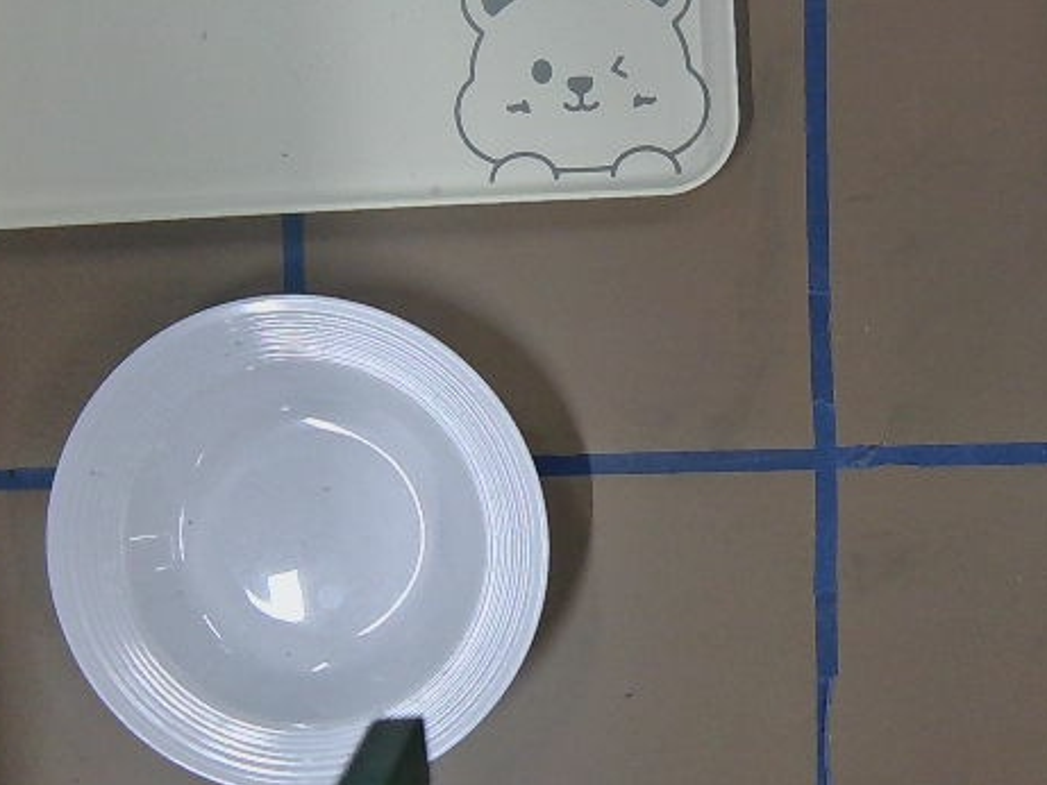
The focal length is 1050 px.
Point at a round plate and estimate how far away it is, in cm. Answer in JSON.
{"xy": [300, 547], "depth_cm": 48.4}
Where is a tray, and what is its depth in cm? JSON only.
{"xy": [210, 12], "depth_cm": 47.9}
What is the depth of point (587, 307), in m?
0.481
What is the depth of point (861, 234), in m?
0.477
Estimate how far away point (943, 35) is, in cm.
47.2
